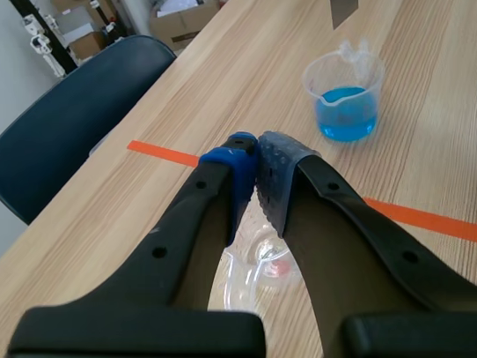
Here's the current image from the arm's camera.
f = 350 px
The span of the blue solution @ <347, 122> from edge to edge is 2.8 in.
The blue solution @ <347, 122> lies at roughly 16.2 in from the camera.
